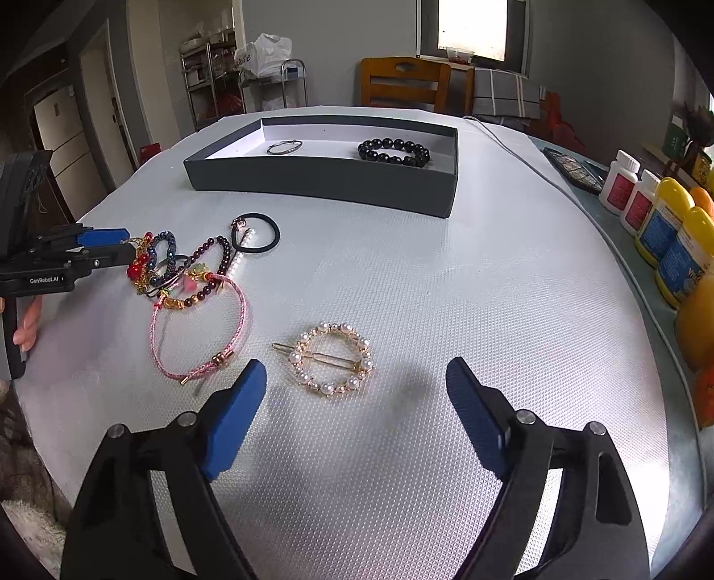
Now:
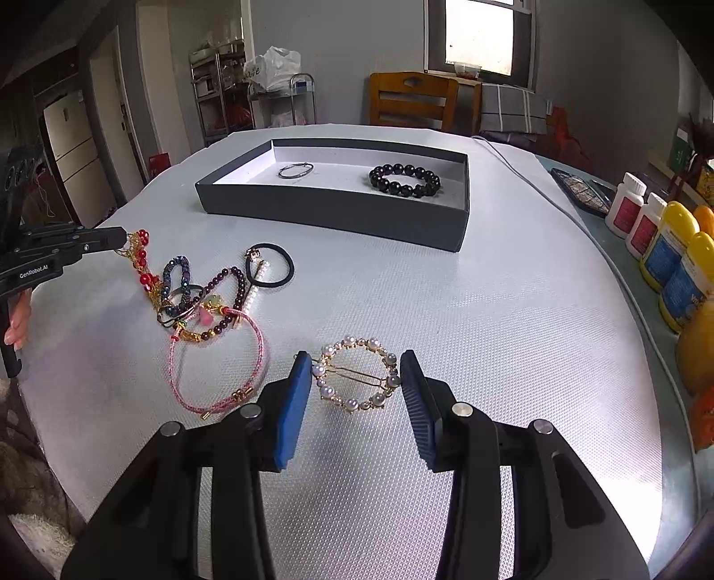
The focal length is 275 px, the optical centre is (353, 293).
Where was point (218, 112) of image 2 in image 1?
[209, 101]
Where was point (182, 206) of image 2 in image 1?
[170, 186]
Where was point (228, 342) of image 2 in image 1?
[211, 307]
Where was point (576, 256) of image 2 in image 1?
[570, 227]
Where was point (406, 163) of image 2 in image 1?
[395, 138]
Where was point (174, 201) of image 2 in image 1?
[163, 182]
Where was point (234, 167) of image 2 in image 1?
[223, 144]
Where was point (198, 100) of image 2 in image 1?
[189, 90]
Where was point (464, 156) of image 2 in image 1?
[454, 130]
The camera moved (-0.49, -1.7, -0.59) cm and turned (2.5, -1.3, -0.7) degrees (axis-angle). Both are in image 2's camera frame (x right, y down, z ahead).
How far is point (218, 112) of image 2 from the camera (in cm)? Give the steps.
In image 1: (209, 101)
Lens distortion: too large to triangulate
Depth ≈ 191.7 cm
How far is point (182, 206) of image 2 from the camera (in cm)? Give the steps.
In image 1: (170, 186)
Lens distortion: too large to triangulate
Depth ≈ 32.2 cm
